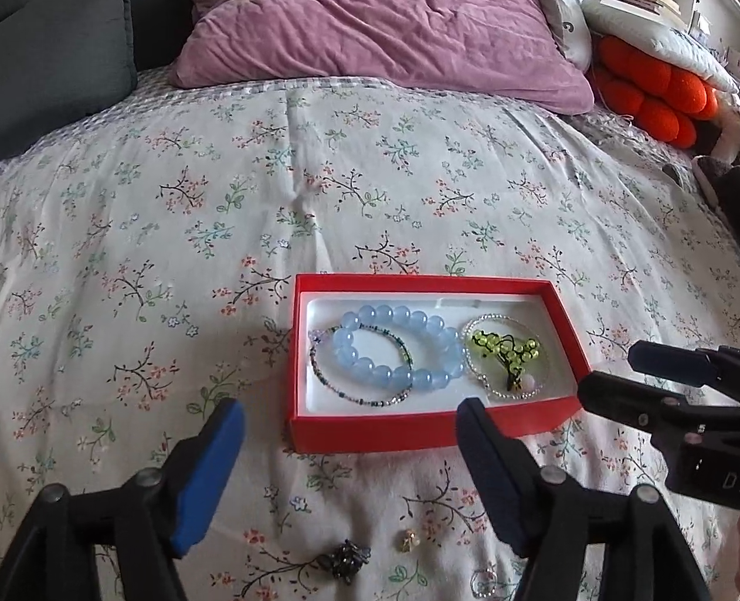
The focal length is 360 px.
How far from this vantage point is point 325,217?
31.5 cm

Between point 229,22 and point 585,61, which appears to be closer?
point 229,22

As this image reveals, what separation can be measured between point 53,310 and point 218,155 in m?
0.229

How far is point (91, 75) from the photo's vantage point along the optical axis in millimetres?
406

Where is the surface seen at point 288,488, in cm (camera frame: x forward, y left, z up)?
(17.8, 4.5, -10.5)

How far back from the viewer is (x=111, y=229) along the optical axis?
0.963 feet

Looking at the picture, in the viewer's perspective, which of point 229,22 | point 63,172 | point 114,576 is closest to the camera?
point 114,576

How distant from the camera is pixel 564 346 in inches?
8.51

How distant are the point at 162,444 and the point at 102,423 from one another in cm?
5.3

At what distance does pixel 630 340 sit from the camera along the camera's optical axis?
27.0 cm

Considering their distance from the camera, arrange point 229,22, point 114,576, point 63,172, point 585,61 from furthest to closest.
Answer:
1. point 585,61
2. point 229,22
3. point 63,172
4. point 114,576

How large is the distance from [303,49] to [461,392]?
53.9cm

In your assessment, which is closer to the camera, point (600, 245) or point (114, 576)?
point (114, 576)

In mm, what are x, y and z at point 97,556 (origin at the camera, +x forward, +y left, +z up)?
(126, 159, -152)

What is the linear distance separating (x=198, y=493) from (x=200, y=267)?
8.99 inches

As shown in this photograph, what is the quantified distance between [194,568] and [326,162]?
35.1cm

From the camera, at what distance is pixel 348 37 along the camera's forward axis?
18.56 inches

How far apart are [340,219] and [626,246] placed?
13.33 inches

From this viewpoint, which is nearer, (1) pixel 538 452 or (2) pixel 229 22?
(1) pixel 538 452

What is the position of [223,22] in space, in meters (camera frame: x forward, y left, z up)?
(0.417, 0.225, 0.453)

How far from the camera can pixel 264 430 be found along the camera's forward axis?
0.196 meters

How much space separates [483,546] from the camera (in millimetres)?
168

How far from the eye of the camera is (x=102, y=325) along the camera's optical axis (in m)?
0.225
